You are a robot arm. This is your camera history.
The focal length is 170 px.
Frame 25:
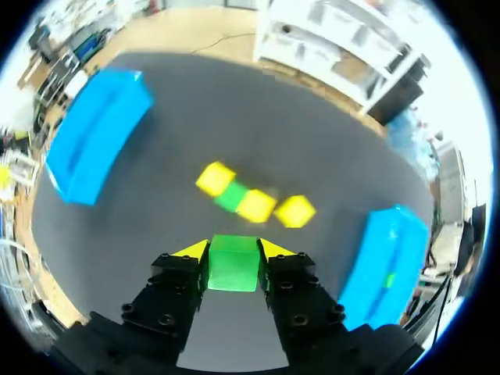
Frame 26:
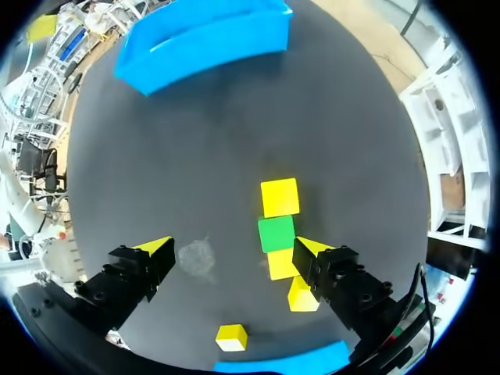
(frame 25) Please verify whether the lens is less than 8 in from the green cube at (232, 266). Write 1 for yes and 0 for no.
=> 1
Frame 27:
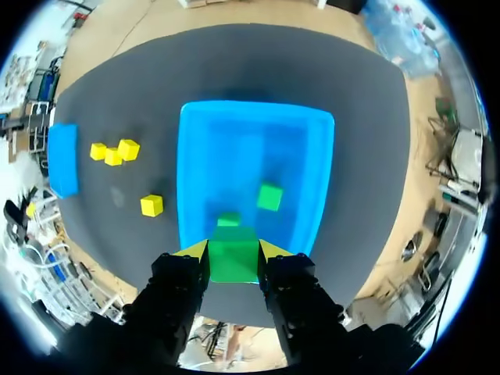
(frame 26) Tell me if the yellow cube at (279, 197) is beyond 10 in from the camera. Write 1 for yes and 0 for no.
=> 0
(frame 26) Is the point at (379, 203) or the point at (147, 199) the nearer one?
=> the point at (379, 203)
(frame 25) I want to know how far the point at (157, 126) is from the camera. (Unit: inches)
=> Looks like 9.4 in.
